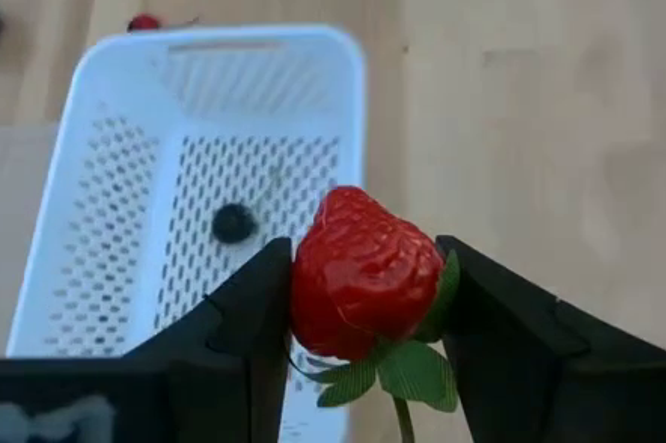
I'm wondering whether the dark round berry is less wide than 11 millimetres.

no

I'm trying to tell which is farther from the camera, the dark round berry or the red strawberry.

I'd go with the dark round berry.

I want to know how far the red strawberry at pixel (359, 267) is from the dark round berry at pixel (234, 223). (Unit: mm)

The distance is about 213 millimetres.

